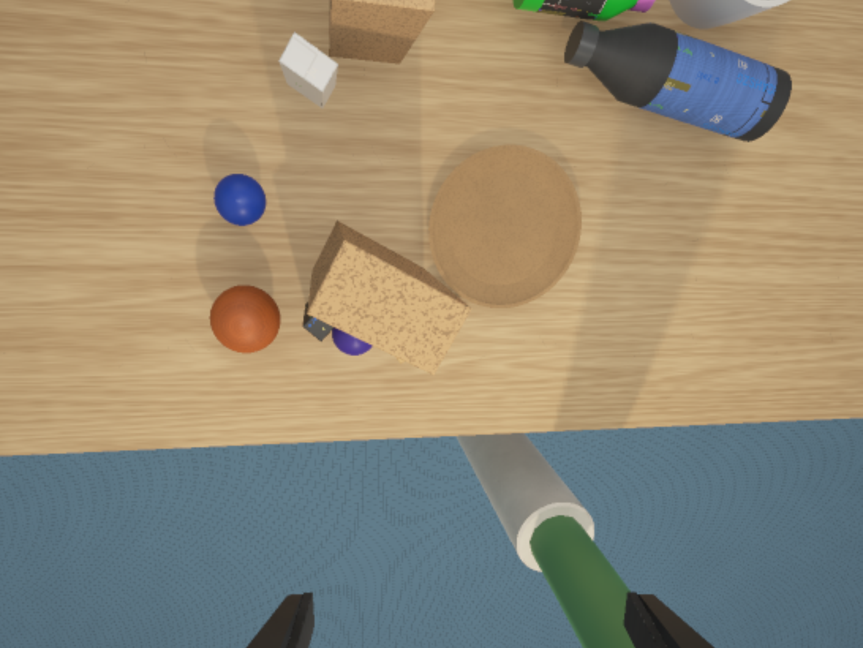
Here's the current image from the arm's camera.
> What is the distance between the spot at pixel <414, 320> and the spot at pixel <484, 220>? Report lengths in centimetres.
20.1 cm.
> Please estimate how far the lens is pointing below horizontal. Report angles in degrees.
73 deg.
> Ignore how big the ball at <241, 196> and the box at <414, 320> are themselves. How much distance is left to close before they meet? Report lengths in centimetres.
5.5 cm.
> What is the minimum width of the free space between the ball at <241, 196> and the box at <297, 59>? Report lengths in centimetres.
7.6 cm.
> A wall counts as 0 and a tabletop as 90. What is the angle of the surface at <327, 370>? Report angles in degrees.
90 deg.
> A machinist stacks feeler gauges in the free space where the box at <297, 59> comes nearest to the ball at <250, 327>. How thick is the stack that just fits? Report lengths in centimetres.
15.2 cm.
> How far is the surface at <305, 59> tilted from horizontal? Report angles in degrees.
0 deg.
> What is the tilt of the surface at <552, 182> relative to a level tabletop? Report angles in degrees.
23 deg.
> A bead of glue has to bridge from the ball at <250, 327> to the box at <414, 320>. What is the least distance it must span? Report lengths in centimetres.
3.8 cm.
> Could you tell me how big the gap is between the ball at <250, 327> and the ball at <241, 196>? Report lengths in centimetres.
4.7 cm.
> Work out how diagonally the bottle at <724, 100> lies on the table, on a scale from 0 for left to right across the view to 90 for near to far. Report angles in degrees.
14 deg.
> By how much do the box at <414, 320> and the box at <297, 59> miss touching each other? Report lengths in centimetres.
8.7 cm.
